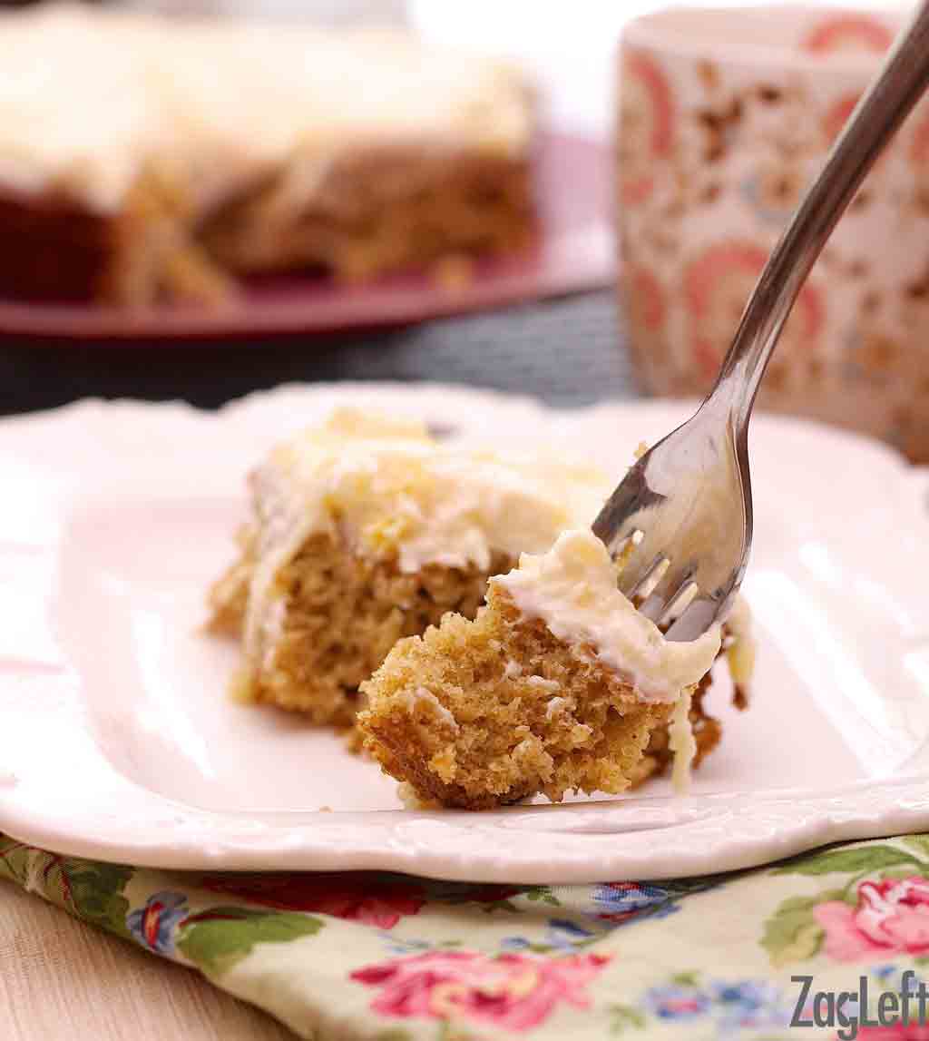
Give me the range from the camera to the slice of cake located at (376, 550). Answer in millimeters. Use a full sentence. The slice of cake located at (376, 550) has a depth from the camera of 423 mm.
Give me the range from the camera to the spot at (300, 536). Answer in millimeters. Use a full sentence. The spot at (300, 536) has a depth from the camera of 430 mm.
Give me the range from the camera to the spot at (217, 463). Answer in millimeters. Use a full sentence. The spot at (217, 463) has a depth from the camera of 511 mm.
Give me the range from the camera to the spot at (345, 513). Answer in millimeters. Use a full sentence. The spot at (345, 513) has a depth from the camera of 429 mm.
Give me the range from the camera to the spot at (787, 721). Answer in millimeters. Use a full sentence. The spot at (787, 721) has a depth from the camera of 428 mm.
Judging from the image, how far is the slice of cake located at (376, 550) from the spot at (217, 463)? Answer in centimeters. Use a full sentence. The spot at (217, 463) lies at a distance from the slice of cake located at (376, 550) of about 9.6 cm.
